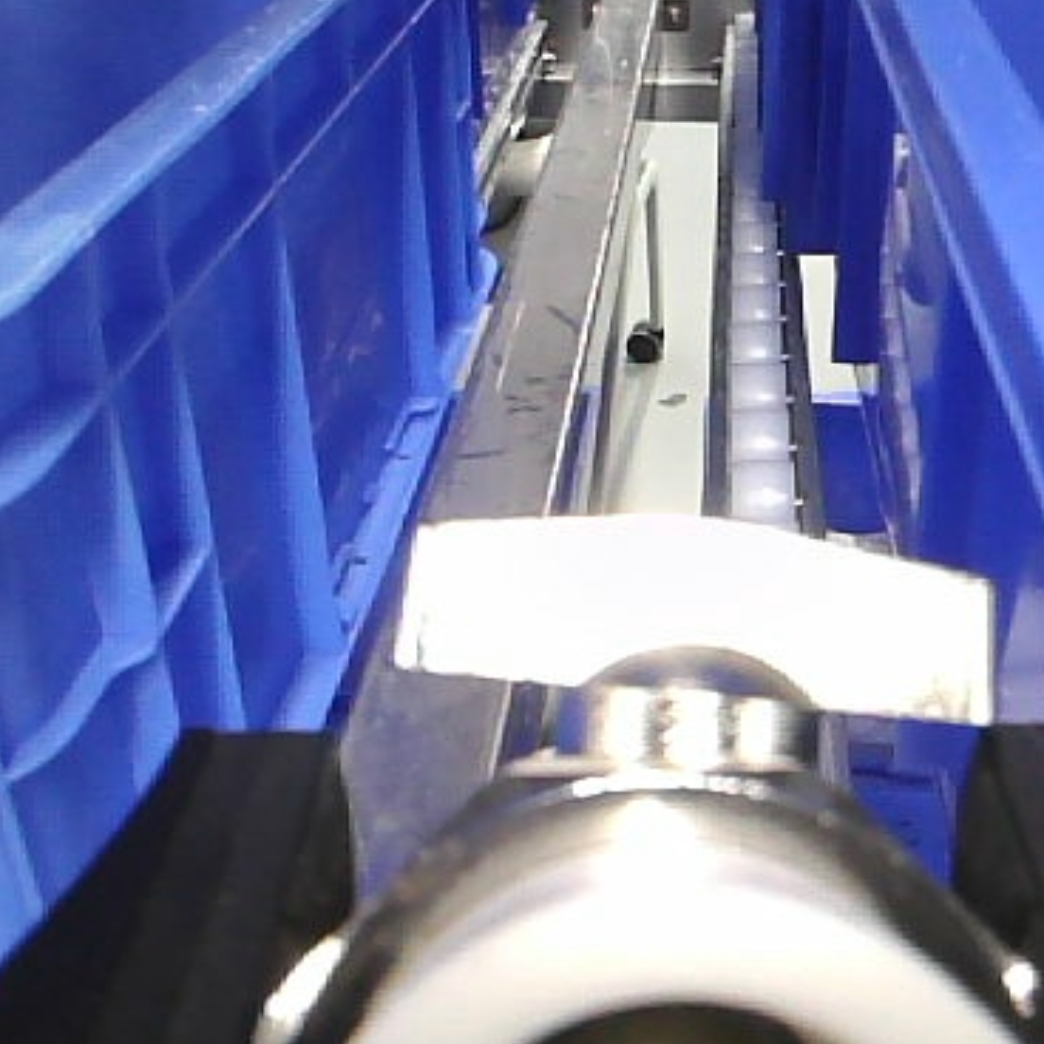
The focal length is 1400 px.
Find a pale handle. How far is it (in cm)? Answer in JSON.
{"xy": [696, 617], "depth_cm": 11.2}
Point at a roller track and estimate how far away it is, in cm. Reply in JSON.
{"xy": [747, 350], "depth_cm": 47.6}
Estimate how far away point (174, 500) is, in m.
0.259
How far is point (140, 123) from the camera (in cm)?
25.0
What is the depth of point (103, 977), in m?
0.080
